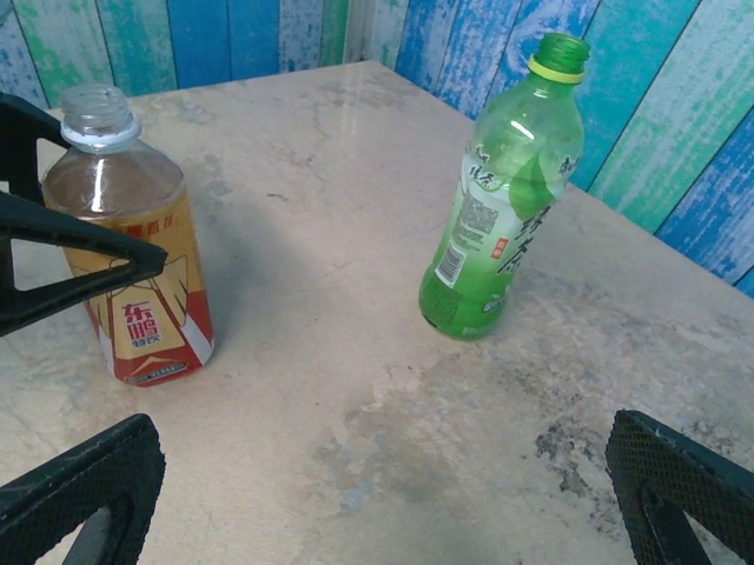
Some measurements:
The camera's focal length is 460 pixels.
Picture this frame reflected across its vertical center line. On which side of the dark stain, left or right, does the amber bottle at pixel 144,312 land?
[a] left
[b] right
[b] right
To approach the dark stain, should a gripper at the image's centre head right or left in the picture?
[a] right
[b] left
[a] right
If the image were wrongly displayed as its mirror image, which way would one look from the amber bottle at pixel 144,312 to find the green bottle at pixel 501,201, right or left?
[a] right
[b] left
[b] left
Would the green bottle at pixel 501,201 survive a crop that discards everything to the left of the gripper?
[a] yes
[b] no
[a] yes
